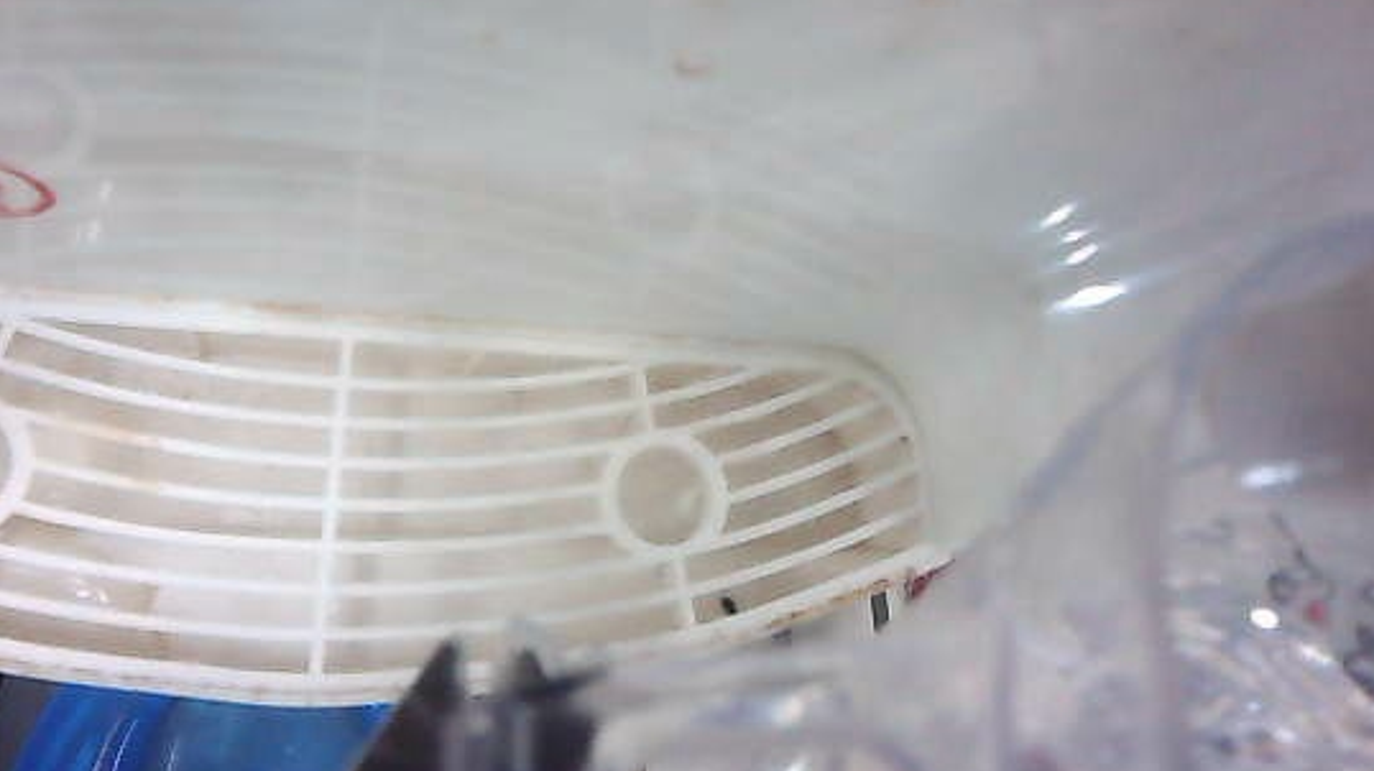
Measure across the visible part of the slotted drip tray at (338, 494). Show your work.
Real size ≈ 6.4 cm
Edges: (317, 700), (342, 321)
Size in the image = sqrt((342 - 317)^2 + (700 - 321)^2) = 380 px
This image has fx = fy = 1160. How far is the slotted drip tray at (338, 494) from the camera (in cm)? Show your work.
Distance = focal length * real size / size in the image = 1160 * 6.4 / 380 = 19.5 cm
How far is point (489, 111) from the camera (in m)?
0.128
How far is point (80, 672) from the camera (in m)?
0.187
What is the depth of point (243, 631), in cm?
19.4
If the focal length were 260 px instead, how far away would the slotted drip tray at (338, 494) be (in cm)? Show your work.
Distance = focal length * real size / size in the image = 260 * 6.4 / 380 = 4.4 cm
